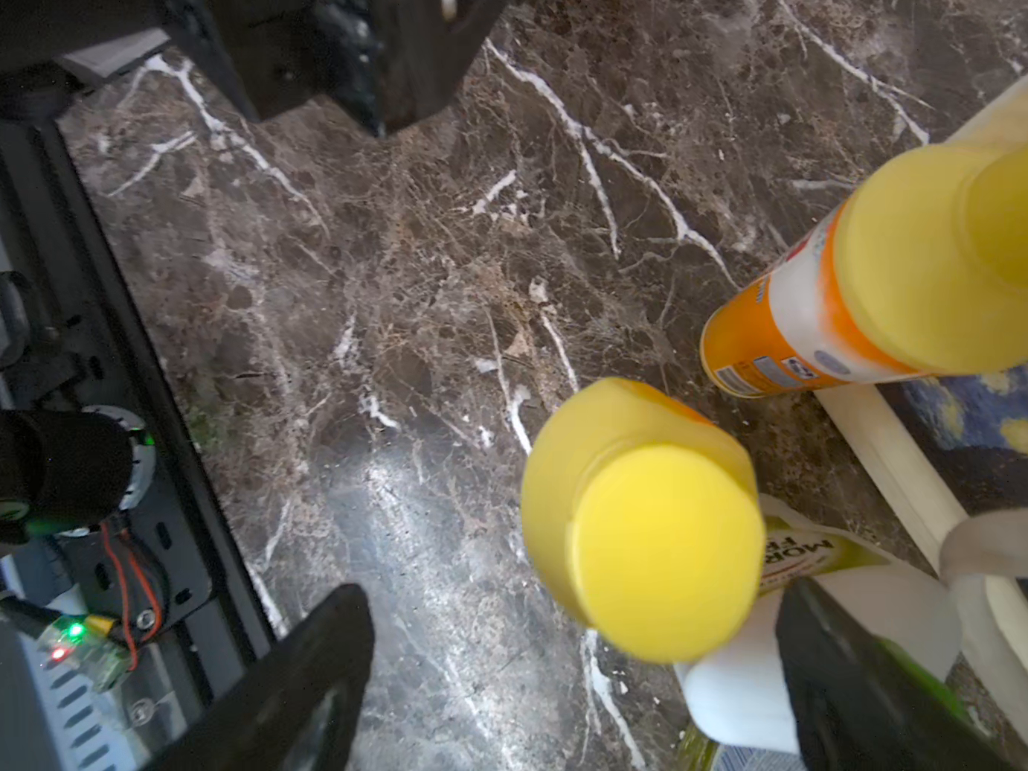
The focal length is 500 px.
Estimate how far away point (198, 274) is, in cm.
33.5
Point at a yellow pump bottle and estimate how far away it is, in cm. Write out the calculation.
Location: (930, 280)
Edge pixels: (940, 146), (1008, 366)
Size in pixels = √((1008 − 940)² + (366 − 146)²) = 230 px
True size ≈ 5.0 cm
Distance = focal length × true size ÷ size in pixels = 500 × 5.0 ÷ 230 = 10.9 cm
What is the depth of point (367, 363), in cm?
32.0
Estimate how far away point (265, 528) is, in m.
0.304
